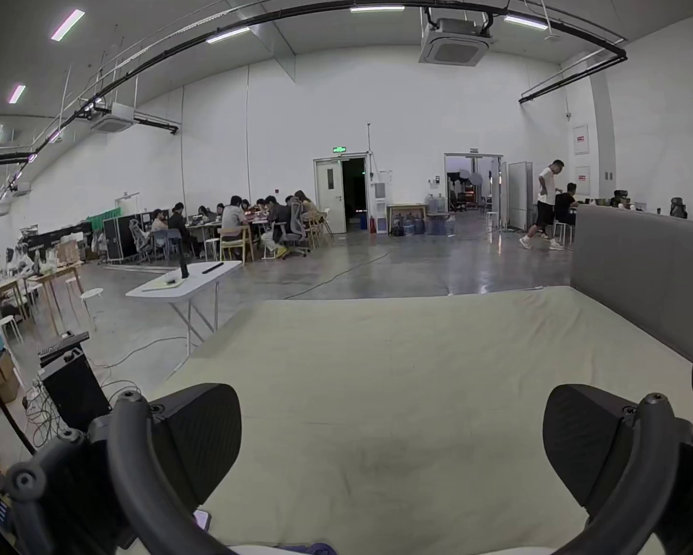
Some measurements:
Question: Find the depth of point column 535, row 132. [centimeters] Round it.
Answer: Its depth is about 567 cm.

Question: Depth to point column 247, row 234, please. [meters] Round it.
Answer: 4.96 m from the camera.

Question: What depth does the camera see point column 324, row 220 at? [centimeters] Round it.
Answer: It's roughly 657 cm from the lens.

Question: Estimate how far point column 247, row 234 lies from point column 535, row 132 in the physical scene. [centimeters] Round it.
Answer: Around 803 cm, point to point.

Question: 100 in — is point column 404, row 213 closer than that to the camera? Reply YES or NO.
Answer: NO.

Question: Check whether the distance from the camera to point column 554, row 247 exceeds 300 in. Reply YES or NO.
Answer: NO.

